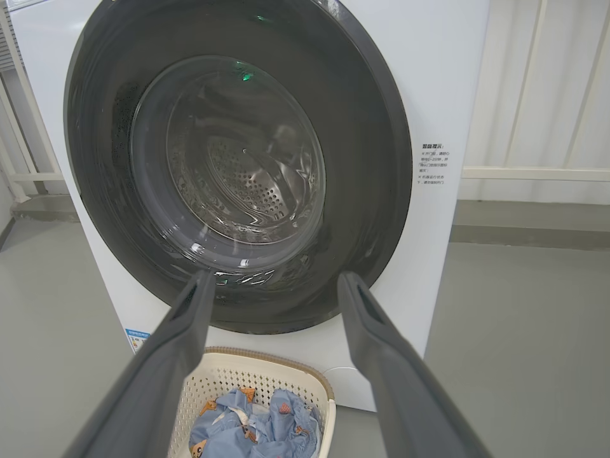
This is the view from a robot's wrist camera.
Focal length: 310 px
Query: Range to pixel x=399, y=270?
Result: Approximately 43.3 cm.
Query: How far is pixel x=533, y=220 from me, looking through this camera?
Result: Approximately 116.5 cm.
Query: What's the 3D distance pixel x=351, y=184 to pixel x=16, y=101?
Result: Approximately 173.2 cm.
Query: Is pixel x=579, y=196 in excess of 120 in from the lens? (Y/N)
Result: N.
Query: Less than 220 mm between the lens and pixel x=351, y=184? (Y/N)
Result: N.
